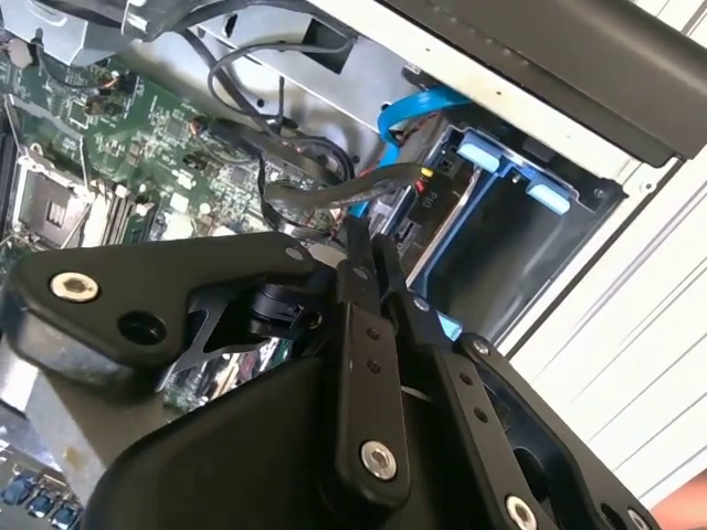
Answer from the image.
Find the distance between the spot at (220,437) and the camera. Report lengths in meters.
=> 0.065
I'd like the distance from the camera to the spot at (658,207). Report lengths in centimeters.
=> 30.2
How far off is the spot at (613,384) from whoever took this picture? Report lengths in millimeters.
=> 359
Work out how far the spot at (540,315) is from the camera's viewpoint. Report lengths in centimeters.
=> 17.9
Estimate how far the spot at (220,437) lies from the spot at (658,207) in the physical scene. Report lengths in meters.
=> 0.339
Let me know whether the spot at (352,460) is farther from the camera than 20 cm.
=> No.
